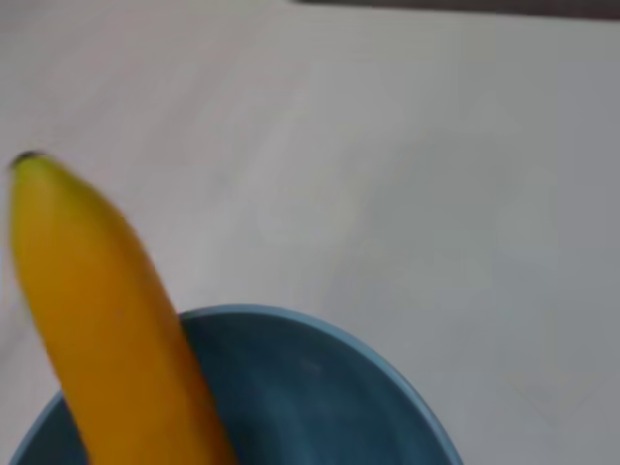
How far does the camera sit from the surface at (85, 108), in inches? 17.7 in
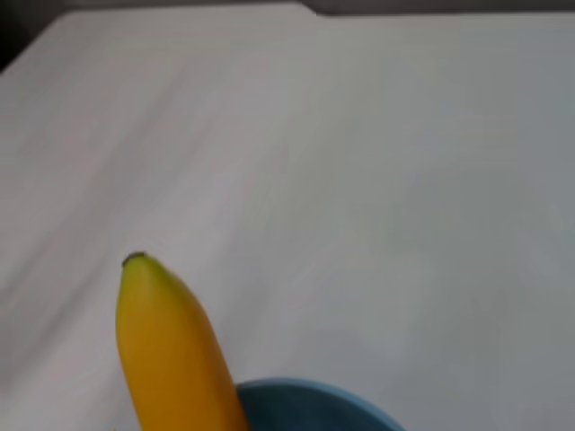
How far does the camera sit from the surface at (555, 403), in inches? 9.2 in
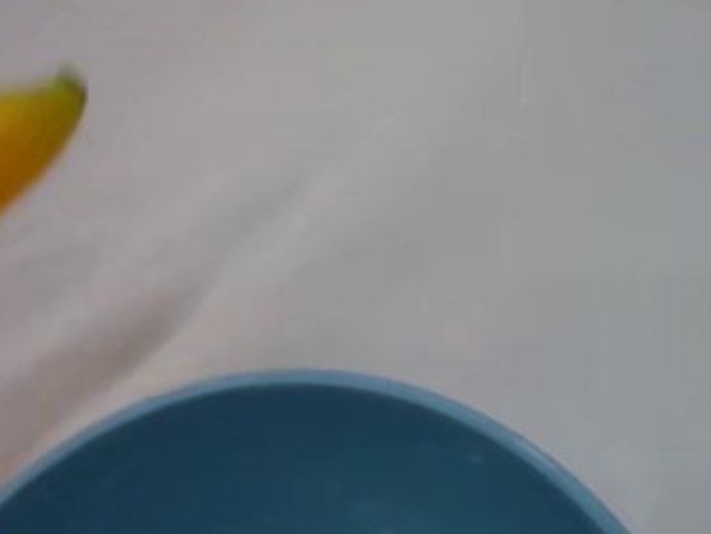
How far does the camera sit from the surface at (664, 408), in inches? 12.4 in
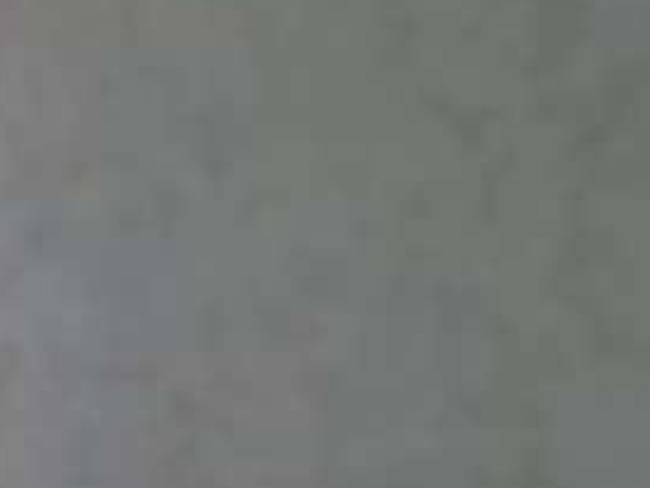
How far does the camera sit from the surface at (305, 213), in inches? 20.5 in
